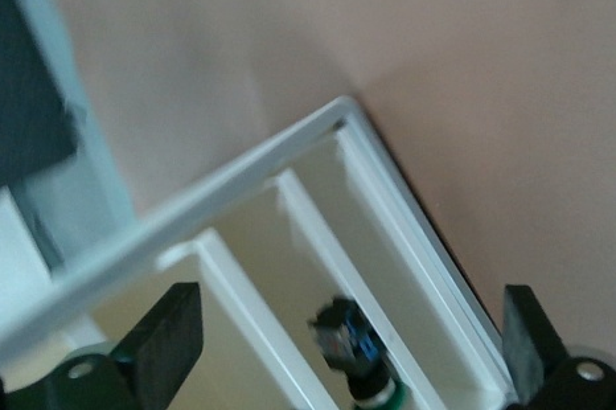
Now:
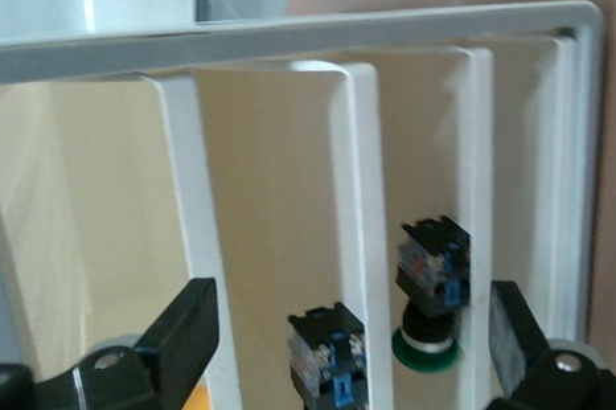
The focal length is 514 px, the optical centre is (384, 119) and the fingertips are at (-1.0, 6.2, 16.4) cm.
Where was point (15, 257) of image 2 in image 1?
out of view
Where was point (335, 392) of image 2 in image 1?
out of view
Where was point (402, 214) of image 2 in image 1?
[303, 317]
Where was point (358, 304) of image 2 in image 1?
[306, 405]
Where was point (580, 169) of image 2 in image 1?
[405, 205]
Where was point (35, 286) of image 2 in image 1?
out of view
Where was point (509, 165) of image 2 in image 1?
[360, 231]
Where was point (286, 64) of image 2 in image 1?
[152, 268]
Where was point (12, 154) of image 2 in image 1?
out of view
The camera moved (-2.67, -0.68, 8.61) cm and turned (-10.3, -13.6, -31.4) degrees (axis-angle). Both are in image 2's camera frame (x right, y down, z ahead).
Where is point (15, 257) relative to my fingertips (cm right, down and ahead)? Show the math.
Match in image 1: out of view, so can't triangulate
Depth by eye ≈ 17.0 cm
Right of the camera ≈ -12.4 cm
Down from the camera ≈ 4.6 cm
From the fingertips = (right, down, depth) − fingertips = (-12.4, 4.6, 17.0) − (-1.0, 6.2, 16.4) = (-11.4, -1.6, 0.6) cm
Between the fingers? no
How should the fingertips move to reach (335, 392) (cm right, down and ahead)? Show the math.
Match in image 1: out of view, so can't triangulate
Depth by eye ≈ 23.3 cm
Right of the camera = (x − centre x) × depth / focal length = (335 − 384) × 23.3 / 514 = -2.2 cm
Down from the camera = (y − centre y) × depth / focal length = (392 − 119) × 23.3 / 514 = 12.4 cm
From the fingertips = (right, down, depth) − fingertips = (-2.2, 12.4, 23.3) − (-1.0, 6.2, 16.4) = (-1.2, 6.2, 6.9) cm
Between the fingers? no
